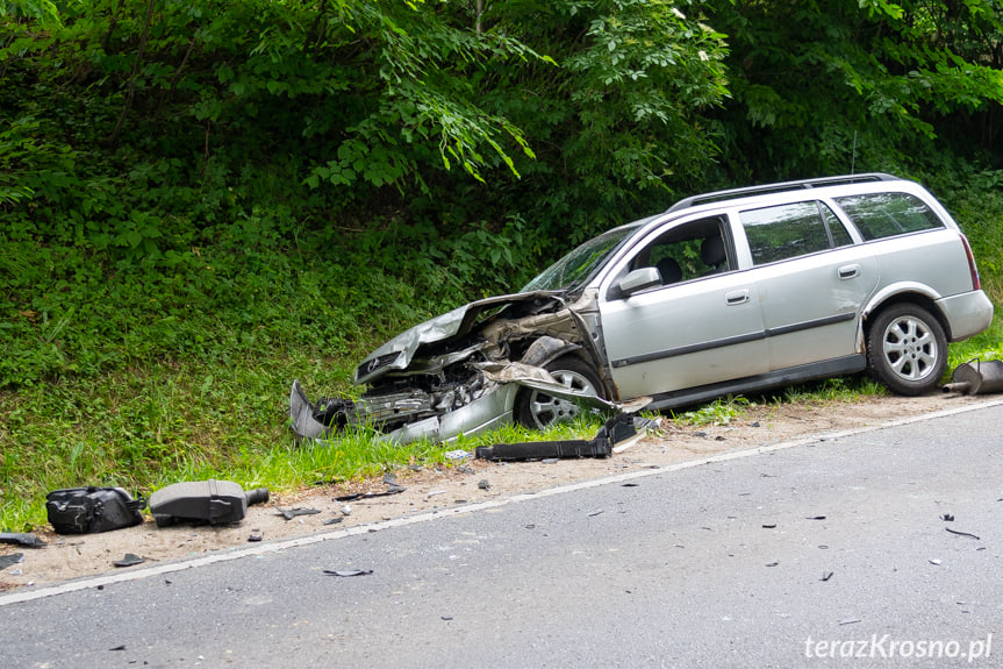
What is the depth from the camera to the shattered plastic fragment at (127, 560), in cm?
434.4
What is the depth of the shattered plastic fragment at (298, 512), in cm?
512.5
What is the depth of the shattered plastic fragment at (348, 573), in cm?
405.1
